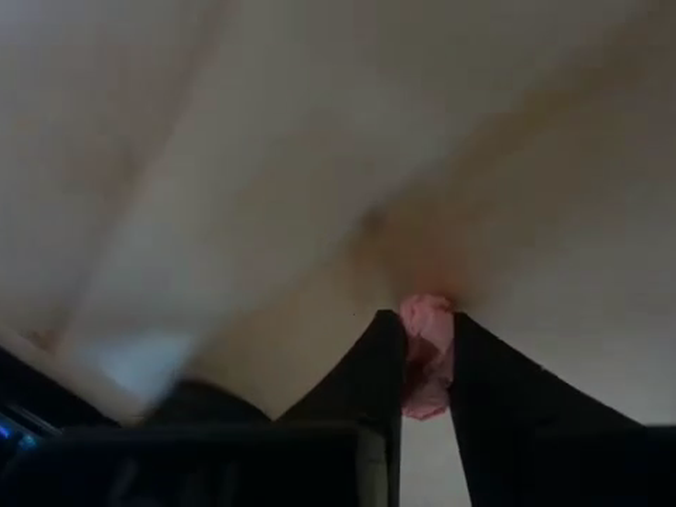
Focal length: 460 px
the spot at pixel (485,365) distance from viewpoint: 75 millimetres.
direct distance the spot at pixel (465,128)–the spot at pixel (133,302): 147 millimetres.
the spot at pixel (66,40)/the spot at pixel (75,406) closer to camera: The spot at pixel (66,40).
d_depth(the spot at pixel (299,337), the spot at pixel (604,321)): 54 millimetres.
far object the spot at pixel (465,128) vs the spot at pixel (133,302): The spot at pixel (133,302).
